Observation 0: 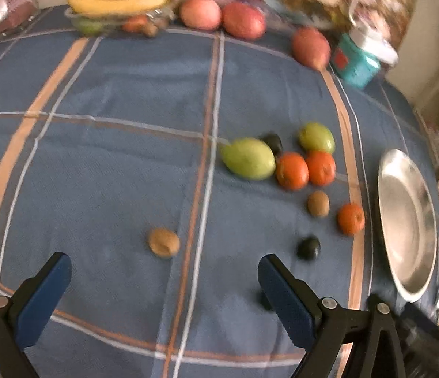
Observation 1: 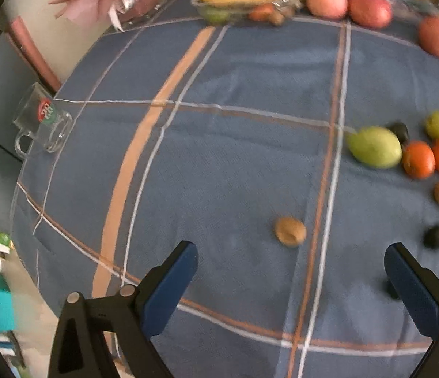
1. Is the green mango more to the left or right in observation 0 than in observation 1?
left
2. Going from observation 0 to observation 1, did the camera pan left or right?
left
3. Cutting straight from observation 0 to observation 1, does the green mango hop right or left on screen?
right
